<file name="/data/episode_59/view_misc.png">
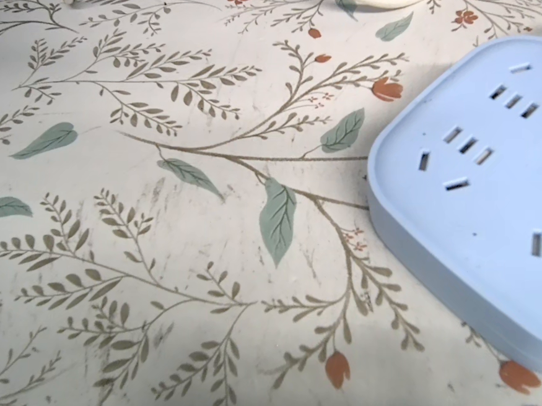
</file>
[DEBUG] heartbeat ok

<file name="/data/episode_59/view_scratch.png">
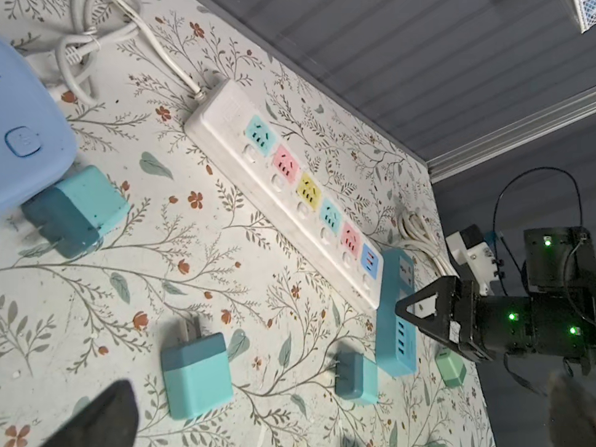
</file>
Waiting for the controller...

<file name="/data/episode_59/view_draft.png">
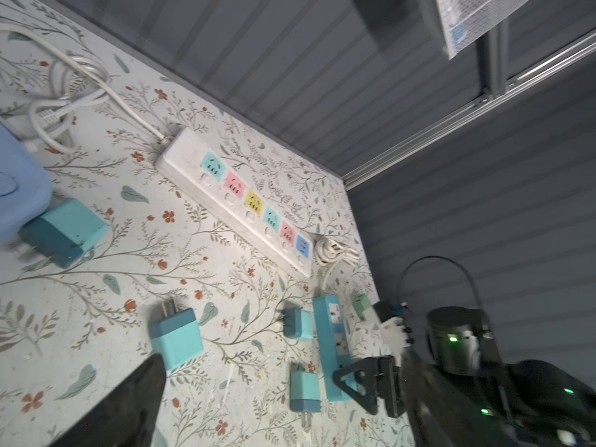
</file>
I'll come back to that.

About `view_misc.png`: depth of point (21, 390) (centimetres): 15.2
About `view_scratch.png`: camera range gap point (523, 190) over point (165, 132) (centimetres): 44.6
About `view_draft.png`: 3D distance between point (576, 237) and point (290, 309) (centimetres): 65.0
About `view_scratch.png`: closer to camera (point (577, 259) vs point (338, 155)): point (577, 259)
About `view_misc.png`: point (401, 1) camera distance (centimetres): 24.1
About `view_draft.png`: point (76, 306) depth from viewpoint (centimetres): 21.0
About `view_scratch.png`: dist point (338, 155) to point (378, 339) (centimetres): 24.9
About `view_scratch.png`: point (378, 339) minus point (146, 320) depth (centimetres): 21.3
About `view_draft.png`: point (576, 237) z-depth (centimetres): 58.5
